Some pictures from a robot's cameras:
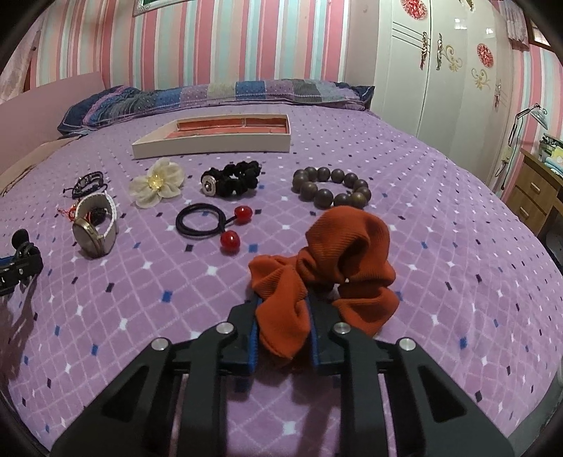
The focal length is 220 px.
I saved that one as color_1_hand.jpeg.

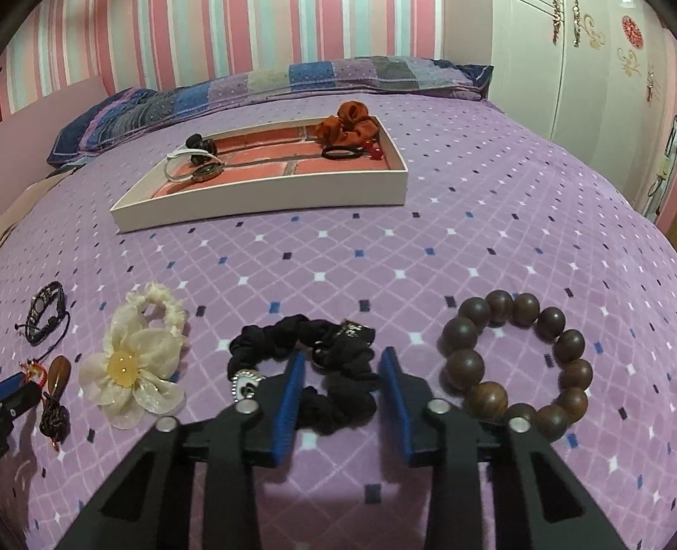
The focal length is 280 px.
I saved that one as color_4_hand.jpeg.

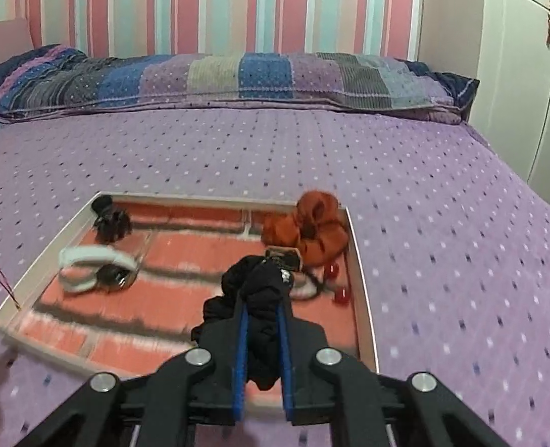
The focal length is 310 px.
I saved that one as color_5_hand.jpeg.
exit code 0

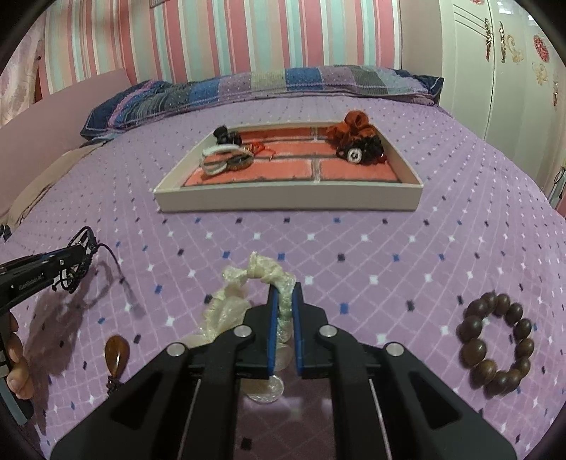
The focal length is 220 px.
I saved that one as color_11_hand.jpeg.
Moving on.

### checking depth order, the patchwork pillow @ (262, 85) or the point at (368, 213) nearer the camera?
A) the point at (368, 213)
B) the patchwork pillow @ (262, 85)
A) the point at (368, 213)

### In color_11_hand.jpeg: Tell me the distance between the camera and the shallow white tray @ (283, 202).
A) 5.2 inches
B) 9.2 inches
B) 9.2 inches

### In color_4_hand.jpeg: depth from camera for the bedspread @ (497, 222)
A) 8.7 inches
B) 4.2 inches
A) 8.7 inches

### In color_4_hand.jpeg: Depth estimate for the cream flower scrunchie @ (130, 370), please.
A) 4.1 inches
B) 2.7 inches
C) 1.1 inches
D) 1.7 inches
A) 4.1 inches

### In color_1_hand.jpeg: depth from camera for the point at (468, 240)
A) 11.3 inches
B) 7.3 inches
B) 7.3 inches

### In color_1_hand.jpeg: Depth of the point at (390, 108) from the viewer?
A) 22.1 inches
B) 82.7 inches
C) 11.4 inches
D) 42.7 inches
D) 42.7 inches

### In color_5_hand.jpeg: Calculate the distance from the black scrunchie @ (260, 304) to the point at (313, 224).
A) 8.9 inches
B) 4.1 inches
A) 8.9 inches

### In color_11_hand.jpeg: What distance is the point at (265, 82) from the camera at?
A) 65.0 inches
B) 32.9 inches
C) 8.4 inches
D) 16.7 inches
B) 32.9 inches

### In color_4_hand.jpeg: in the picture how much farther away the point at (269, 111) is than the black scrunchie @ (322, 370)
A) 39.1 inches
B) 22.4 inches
B) 22.4 inches

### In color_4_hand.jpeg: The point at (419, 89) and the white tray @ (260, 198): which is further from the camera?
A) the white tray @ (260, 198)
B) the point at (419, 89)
B) the point at (419, 89)

